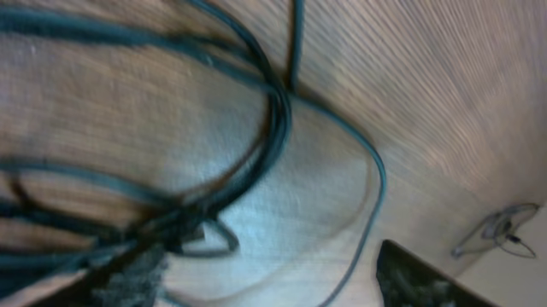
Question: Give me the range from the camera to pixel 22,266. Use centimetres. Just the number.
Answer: 12.3

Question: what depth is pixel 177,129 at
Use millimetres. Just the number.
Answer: 117

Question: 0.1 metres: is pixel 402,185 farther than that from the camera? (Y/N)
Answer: Y

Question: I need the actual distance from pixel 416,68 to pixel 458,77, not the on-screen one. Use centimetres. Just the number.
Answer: 4.6

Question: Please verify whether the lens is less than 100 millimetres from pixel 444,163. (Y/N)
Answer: N

